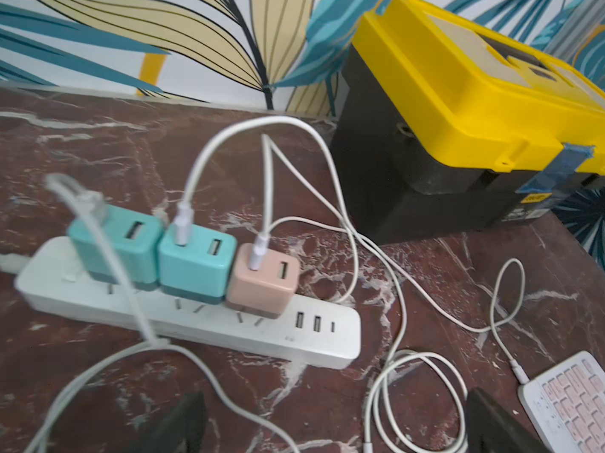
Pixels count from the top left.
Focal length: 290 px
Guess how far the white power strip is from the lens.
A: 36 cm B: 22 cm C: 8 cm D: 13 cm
B
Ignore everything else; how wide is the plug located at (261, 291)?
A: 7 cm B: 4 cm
B
